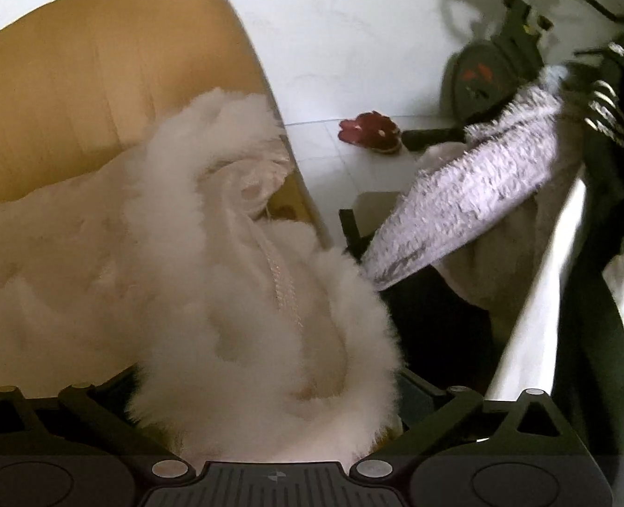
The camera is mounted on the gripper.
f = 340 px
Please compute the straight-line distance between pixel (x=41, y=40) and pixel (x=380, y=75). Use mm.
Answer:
Somewhere around 1399 millimetres.
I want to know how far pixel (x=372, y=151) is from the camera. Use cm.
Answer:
145.5 centimetres or so.
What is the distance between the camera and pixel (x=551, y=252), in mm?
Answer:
Roughly 165 millimetres from the viewpoint.
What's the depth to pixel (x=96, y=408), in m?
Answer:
Roughly 0.068 metres from the viewpoint.
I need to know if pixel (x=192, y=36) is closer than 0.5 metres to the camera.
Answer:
Yes
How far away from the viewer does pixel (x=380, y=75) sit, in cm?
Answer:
It's roughly 136.0 centimetres from the lens.
